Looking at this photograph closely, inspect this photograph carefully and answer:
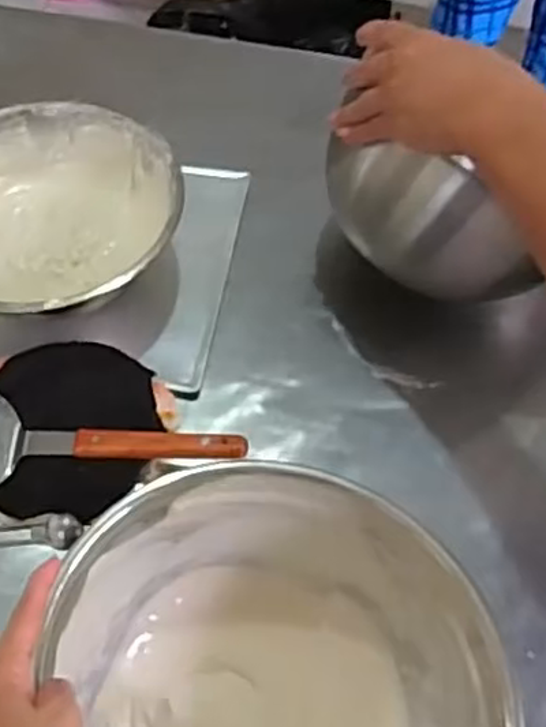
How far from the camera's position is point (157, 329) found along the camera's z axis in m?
0.738

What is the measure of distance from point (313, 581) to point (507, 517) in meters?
0.187

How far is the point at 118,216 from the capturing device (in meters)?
0.764

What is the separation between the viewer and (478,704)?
497 millimetres

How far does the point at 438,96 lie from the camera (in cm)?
57.4

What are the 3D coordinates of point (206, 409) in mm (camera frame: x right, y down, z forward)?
(-56, 38, 697)

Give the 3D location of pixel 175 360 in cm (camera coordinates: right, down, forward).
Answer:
(-8.4, -0.2, 71.8)

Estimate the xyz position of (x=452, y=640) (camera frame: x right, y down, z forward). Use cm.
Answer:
(9.9, 16.0, 52.4)

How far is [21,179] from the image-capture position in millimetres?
758

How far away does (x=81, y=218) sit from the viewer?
0.761 metres

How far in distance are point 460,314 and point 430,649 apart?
0.367 meters

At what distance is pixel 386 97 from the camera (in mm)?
609

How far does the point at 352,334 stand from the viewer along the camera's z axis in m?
0.796

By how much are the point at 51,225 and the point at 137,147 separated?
0.338 ft

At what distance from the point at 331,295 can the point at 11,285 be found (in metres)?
0.286

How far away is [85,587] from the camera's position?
504 mm
